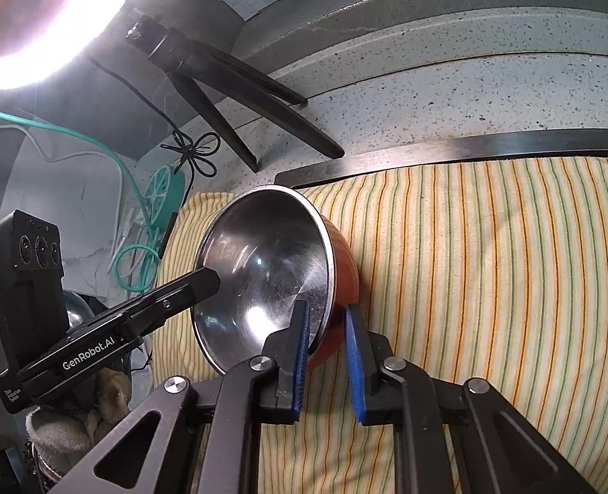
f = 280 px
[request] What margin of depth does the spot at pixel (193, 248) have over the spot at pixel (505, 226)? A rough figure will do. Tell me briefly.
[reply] 165mm, approximately.
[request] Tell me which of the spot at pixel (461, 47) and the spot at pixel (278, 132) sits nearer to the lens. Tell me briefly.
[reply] Going with the spot at pixel (461, 47).
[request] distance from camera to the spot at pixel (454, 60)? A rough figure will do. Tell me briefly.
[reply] Close to 190mm.
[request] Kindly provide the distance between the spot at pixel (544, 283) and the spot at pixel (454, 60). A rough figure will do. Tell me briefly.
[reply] It comes to 215mm.
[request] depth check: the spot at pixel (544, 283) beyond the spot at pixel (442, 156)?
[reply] No.
